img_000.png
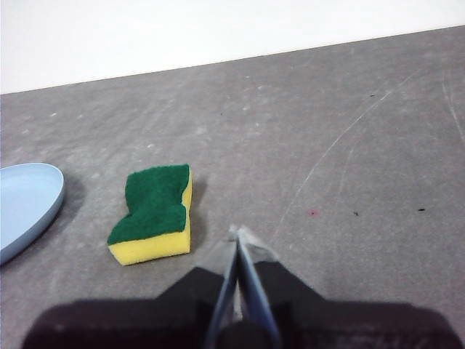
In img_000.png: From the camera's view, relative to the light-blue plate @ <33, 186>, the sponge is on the right.
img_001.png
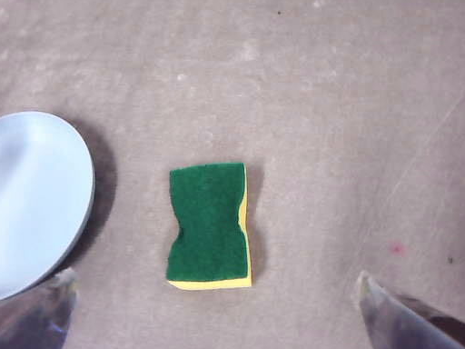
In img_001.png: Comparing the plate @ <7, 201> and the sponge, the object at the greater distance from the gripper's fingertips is the plate.
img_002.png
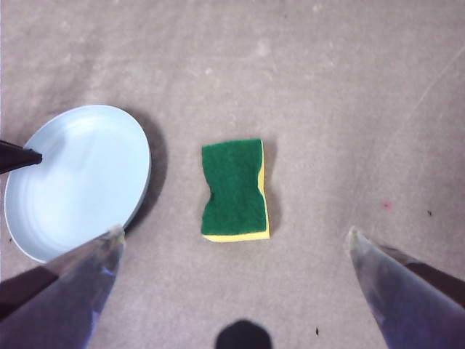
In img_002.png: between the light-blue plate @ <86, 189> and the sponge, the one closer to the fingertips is the sponge.
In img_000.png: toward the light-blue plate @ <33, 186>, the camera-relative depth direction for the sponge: farther
